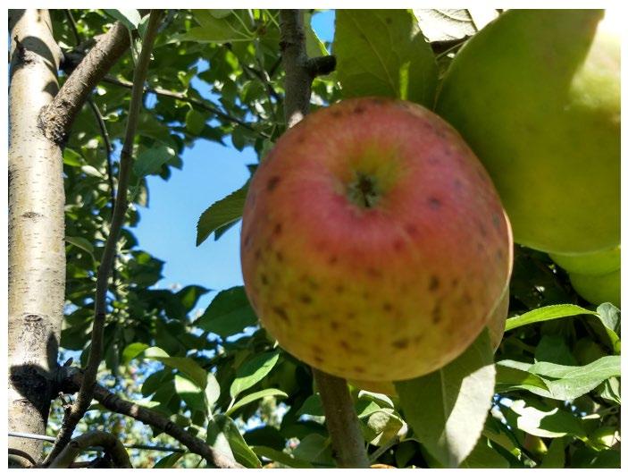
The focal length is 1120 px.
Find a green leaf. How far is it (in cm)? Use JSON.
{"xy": [452, 402], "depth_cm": 35.0}
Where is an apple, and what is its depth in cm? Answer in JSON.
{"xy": [374, 242], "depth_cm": 30.9}
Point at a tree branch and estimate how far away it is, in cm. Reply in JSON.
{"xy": [294, 114], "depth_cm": 37.5}
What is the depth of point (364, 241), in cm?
30.9
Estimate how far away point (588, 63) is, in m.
0.344
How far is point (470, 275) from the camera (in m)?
0.315
